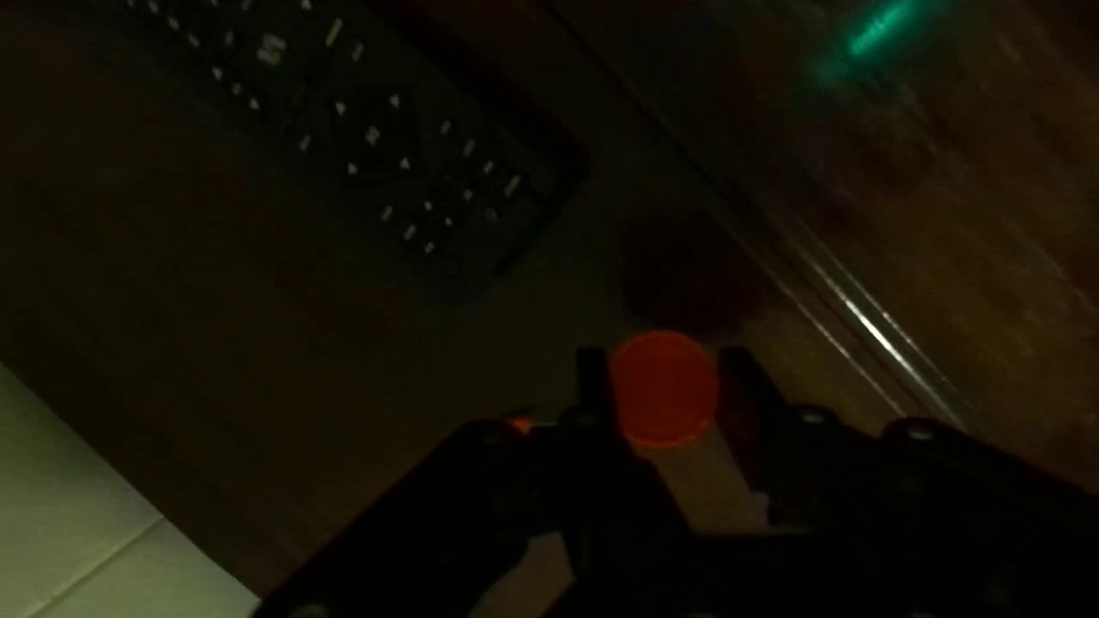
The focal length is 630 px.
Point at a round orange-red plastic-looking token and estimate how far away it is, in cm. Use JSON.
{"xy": [662, 366], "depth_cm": 17.4}
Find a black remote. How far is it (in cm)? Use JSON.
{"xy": [448, 187], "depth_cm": 17.6}
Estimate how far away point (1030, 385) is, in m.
0.21
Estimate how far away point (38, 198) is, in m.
0.25
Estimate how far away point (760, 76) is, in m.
0.20
